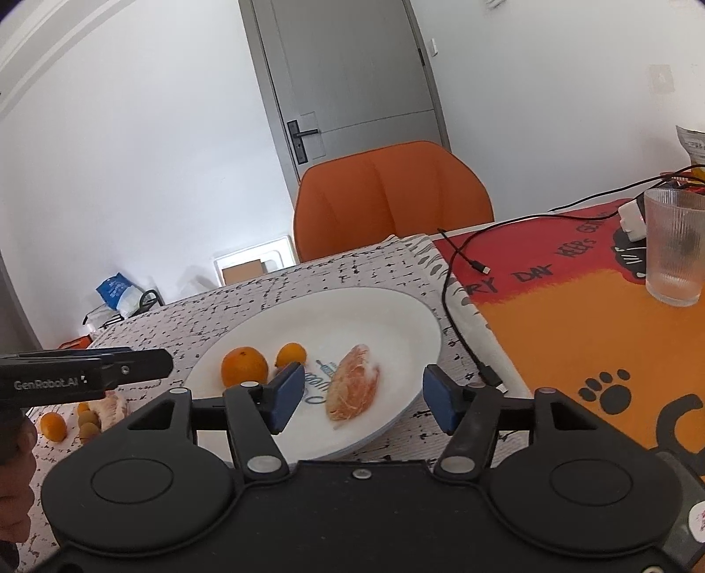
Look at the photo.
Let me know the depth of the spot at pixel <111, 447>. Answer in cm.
About 4.9 cm from the camera.
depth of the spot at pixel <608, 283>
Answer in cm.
28.1 cm from the camera.
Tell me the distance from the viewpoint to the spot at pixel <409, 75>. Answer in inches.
Roughly 56.5 in.
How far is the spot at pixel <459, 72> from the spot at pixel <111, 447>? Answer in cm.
Close to 153.4 cm.
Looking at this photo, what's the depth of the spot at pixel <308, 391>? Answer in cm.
Maybe 24.7 cm.
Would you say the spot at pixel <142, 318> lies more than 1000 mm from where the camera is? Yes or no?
no
